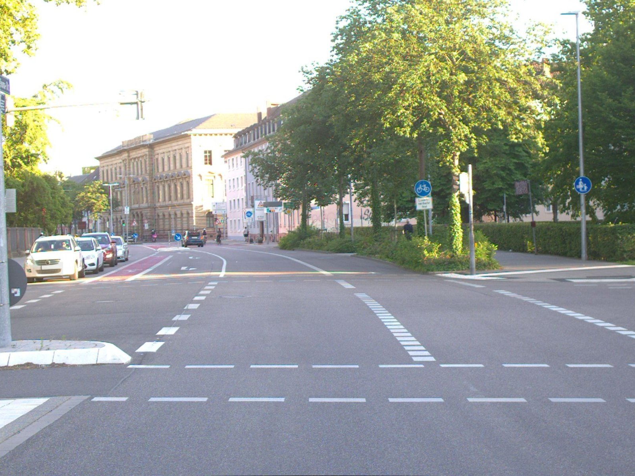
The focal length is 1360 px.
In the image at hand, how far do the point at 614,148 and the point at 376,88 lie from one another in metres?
9.53

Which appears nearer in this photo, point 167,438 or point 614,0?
point 167,438

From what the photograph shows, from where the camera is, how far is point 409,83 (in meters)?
41.7

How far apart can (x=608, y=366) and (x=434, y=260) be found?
30832 millimetres

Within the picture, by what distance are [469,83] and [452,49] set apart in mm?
1188

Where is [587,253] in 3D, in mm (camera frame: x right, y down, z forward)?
(9942, 559, 50173)

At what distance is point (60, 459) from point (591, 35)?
1601 inches

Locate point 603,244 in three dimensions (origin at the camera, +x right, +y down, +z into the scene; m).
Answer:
(10.13, 0.23, 48.15)

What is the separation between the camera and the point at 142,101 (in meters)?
41.5

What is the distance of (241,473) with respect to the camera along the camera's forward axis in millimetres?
8519

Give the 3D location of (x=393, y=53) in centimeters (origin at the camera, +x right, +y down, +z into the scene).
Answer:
(235, -567, 4210)

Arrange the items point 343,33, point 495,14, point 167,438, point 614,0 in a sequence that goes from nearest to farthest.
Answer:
point 167,438, point 495,14, point 343,33, point 614,0

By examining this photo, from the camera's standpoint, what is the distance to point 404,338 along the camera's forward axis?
61.9 ft

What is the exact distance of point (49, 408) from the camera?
11603 millimetres

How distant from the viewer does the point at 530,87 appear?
4192 cm

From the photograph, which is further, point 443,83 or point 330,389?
point 443,83

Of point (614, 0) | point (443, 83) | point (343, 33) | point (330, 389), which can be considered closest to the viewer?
point (330, 389)

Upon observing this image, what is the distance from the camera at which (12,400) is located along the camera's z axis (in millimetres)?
12368

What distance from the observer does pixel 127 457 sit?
30.1 ft

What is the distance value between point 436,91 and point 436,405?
2978 cm

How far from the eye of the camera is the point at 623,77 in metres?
46.5

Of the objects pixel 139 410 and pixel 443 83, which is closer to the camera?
pixel 139 410

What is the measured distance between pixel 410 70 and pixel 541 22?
4244 mm
